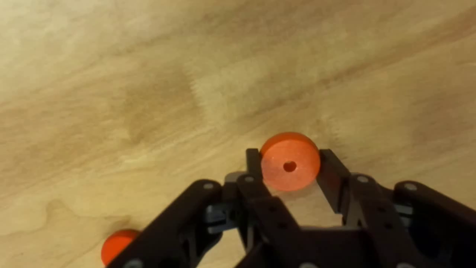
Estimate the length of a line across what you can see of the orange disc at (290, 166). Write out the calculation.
Actual size ≈ 3.5 cm
Edges: (287, 132), (293, 190)
Apparent size = √((293 − 287)² + (190 − 132)²) = 58 px
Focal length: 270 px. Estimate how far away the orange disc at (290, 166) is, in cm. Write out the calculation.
Distance from the camera = focal length × actual size / apparent size = 270 × 3.5 / 58 = 16.3 cm
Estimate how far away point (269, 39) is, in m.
0.179
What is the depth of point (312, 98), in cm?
18.7
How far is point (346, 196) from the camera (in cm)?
12.5
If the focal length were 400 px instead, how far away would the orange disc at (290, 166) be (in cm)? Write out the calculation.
Distance from the camera = focal length × actual size / apparent size = 400 × 3.5 / 58 = 24.1 cm
